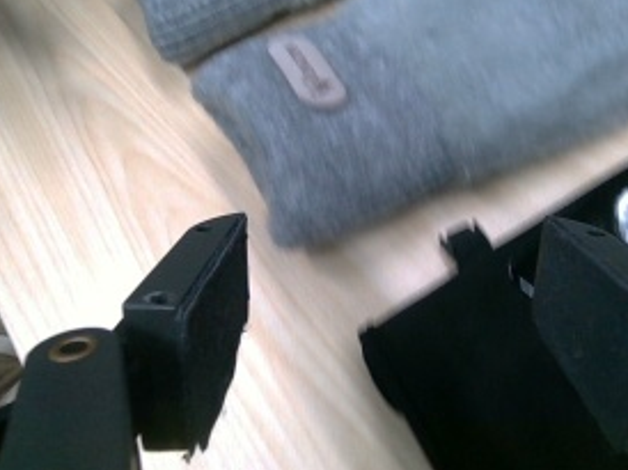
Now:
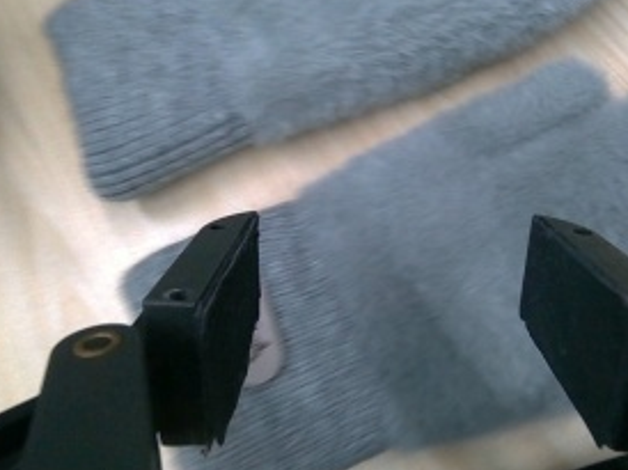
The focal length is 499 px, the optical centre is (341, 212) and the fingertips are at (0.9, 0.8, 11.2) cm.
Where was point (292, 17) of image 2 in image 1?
out of view
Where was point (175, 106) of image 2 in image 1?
out of view
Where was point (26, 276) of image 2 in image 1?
[87, 145]
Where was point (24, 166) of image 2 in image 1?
[80, 69]
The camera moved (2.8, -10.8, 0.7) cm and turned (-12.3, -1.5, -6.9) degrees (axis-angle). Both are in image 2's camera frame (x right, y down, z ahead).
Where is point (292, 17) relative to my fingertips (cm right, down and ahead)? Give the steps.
Same point in image 1: out of view, so can't triangulate
Depth ≈ 18.1 cm
Right of the camera = (x - centre x) × depth / focal length = (292 - 341) × 18.1 / 499 = -1.8 cm
Down from the camera = (y - centre y) × depth / focal length = (17 - 212) × 18.1 / 499 = -7.1 cm
From the fingertips = (right, down, depth) - fingertips = (-1.8, -7.1, 18.1) - (0.9, 0.8, 11.2) = (-2.7, -7.9, 6.9) cm
Between the fingers? no
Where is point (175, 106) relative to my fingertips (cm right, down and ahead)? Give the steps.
Same point in image 1: out of view, so can't triangulate
Depth ≈ 16.8 cm
Right of the camera = (x - centre x) × depth / focal length = (175 - 341) × 16.8 / 499 = -5.6 cm
Down from the camera = (y - centre y) × depth / focal length = (106 - 212) × 16.8 / 499 = -3.6 cm
From the fingertips = (right, down, depth) - fingertips = (-5.6, -3.6, 16.8) - (0.9, 0.8, 11.2) = (-6.5, -4.4, 5.6) cm
Between the fingers? no
